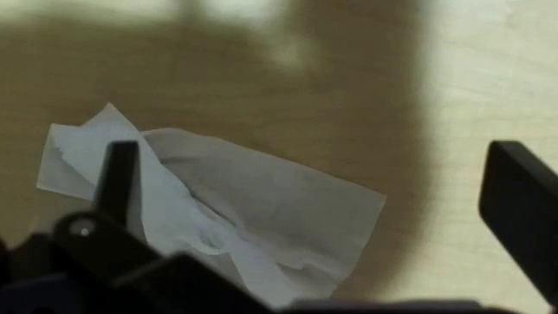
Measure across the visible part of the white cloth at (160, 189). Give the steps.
True span ≈ 16.7 cm
Edges: (45, 148), (356, 260)
Apparent span = √((356 - 45)² + (260 - 148)²) = 331 px
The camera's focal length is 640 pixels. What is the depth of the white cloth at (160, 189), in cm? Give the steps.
Distance from the camera = focal length × true span / apparent span = 640 × 16.7 / 331 = 32.3 cm
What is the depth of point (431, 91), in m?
0.307
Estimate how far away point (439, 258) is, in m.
0.326
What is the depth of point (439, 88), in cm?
30.6
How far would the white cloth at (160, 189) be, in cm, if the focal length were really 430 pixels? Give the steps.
Distance from the camera = focal length × true span / apparent span = 430 × 16.7 / 331 = 21.7 cm
